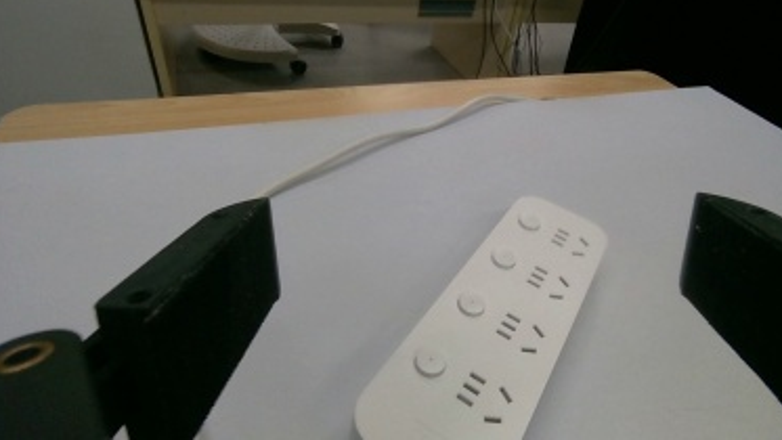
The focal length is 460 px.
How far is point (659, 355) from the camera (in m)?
0.27
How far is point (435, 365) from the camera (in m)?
0.21
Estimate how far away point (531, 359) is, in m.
0.22
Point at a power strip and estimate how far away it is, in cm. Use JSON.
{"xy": [491, 323], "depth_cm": 23.4}
